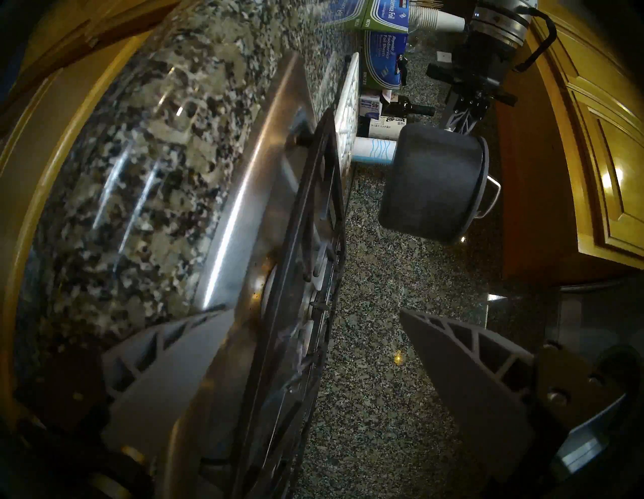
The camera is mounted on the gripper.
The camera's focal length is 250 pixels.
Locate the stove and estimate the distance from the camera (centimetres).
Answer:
<244, 209>, 13.3 centimeters
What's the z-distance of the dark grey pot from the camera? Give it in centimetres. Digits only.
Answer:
26.6
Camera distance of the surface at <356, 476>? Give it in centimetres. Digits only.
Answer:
52.8
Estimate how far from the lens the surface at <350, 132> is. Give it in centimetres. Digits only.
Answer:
39.5
